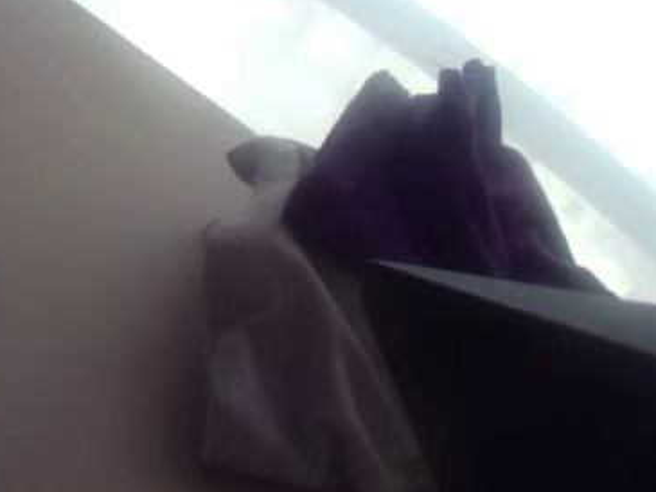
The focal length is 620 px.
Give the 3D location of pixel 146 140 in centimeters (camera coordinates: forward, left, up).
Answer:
(42.9, 13.1, 7.5)

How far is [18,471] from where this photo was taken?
0.613ft

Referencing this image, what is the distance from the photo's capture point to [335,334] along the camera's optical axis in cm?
25.9

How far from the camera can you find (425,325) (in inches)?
3.73

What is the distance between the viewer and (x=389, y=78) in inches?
13.27

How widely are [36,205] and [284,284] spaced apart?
0.14 metres

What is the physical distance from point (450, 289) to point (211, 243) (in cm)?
19.8

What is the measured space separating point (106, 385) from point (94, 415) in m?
0.02

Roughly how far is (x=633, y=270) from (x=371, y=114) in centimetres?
54.9

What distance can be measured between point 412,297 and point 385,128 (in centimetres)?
22.4

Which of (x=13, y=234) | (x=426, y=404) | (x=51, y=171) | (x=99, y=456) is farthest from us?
(x=51, y=171)

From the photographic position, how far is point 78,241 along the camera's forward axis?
0.30m

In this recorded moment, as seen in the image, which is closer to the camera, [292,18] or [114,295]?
[114,295]

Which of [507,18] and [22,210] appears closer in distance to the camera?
[22,210]

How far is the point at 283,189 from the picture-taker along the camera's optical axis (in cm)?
30.5

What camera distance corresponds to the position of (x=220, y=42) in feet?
2.32

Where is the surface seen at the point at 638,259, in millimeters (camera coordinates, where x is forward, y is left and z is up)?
(707, -392, -35)

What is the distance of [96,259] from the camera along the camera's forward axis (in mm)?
300

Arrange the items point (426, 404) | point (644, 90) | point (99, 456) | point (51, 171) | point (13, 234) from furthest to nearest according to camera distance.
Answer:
point (644, 90)
point (51, 171)
point (13, 234)
point (99, 456)
point (426, 404)

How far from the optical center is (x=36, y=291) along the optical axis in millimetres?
256

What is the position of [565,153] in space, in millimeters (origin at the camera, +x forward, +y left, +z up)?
(688, -283, 95)

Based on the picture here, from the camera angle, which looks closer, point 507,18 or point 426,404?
point 426,404

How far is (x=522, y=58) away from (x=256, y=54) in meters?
0.32
